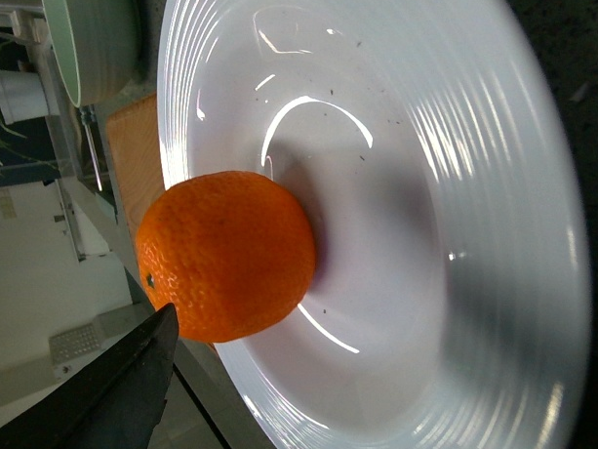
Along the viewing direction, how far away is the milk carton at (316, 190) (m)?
I don't see the milk carton anywhere in the frame.

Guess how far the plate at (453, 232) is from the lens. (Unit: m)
The depth of the plate at (453, 232) is 0.084 m.

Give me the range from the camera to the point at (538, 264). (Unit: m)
The distance between the lens and the point at (538, 264) is 0.068 m.

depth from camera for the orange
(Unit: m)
The orange lies at roughly 0.140 m from the camera.

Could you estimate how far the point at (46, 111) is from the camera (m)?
The distance between the lens and the point at (46, 111) is 1.263 m.

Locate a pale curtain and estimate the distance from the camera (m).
I don't see the pale curtain anywhere in the frame.

